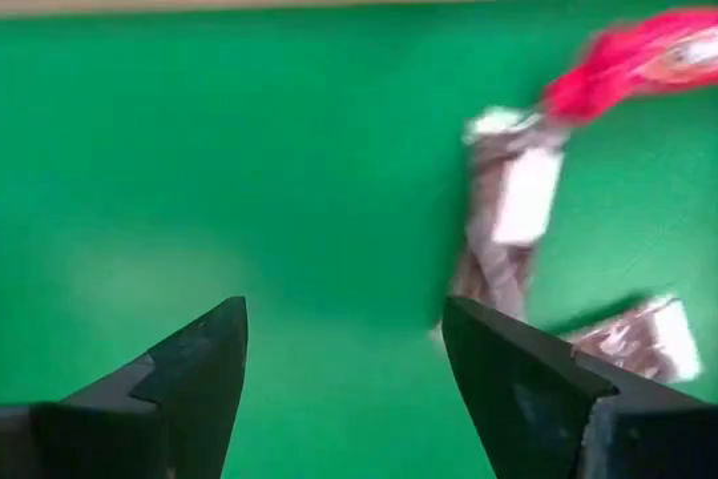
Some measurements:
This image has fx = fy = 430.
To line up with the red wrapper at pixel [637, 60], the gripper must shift right.
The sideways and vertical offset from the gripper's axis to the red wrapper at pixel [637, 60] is 0.100 m right and 0.062 m up.
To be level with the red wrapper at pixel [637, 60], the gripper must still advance 0.062 m.
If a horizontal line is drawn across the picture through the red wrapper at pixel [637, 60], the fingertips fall below it.
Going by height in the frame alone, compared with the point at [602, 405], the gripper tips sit higher.
